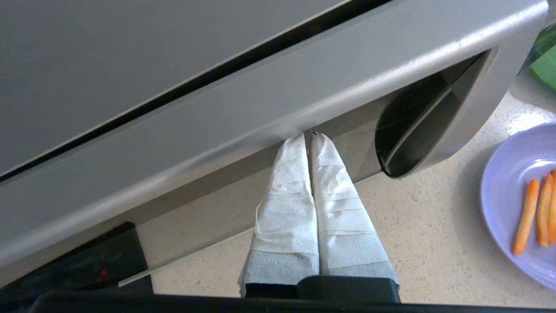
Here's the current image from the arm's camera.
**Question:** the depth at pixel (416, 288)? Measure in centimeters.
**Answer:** 32.8 cm

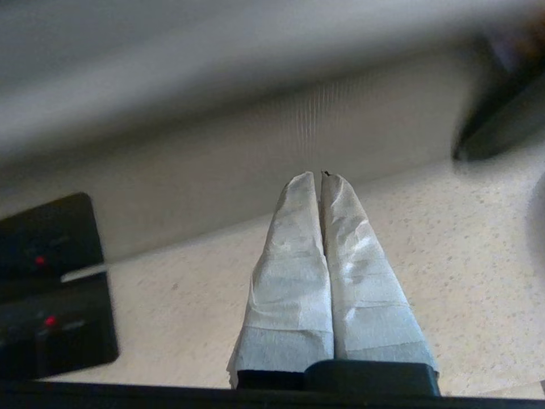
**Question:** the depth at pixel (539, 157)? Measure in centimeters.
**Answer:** 34.7 cm

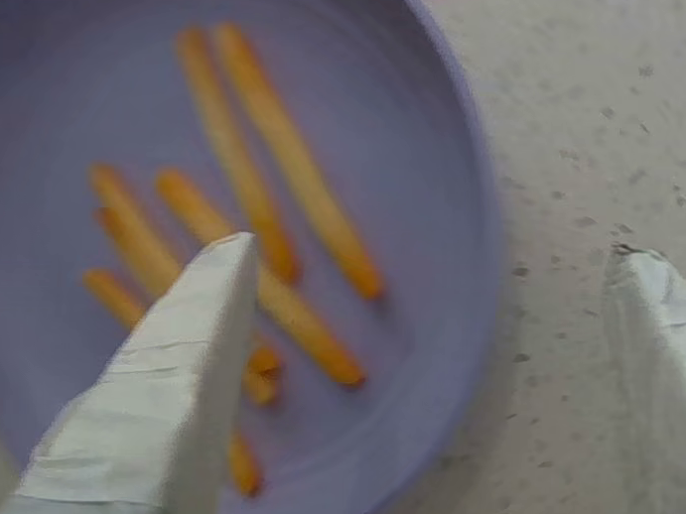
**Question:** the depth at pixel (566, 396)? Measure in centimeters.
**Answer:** 18.4 cm

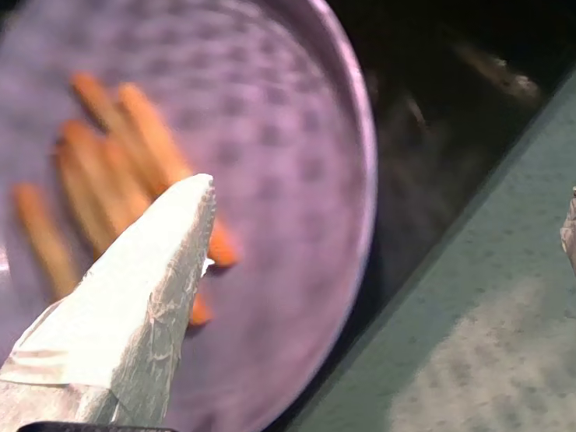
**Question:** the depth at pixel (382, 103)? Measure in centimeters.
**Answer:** 19.4 cm

